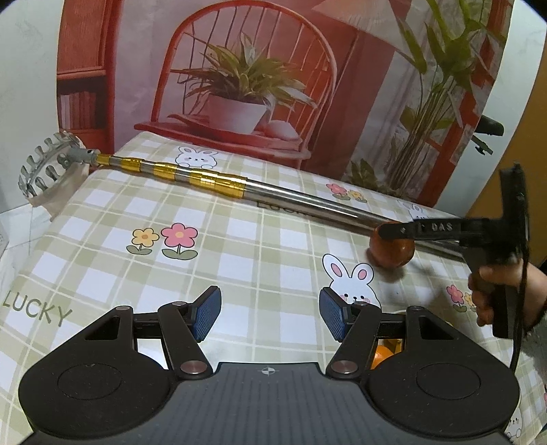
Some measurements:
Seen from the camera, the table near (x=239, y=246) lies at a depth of 28.5 cm.
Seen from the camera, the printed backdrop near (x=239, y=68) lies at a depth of 48.5 cm.
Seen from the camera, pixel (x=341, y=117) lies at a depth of 57.7 cm.
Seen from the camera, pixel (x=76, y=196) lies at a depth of 27.0 cm.
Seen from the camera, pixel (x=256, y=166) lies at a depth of 44.1 cm.
